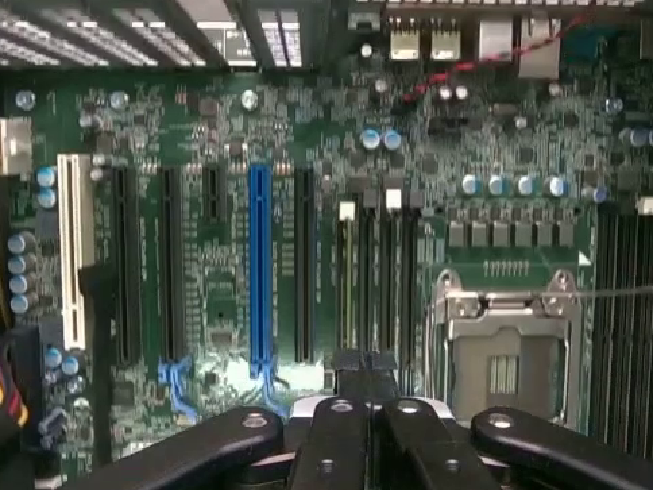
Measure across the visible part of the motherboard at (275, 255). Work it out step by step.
True span ≈ 27.4 cm
Edge pixels: (10, 277), (597, 230)
Apparent span = √((597 − 10)² + (277 − 230)²) = 589 px
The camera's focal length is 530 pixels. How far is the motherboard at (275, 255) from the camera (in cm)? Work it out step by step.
Depth = focal length × true span ÷ apparent span = 530 × 27.4 ÷ 589 = 24.7 cm
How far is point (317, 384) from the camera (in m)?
0.253
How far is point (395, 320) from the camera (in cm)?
25.2
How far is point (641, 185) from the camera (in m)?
0.253
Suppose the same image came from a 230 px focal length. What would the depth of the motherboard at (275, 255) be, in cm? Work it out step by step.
Depth = focal length × true span ÷ apparent span = 230 × 27.4 ÷ 589 = 10.7 cm
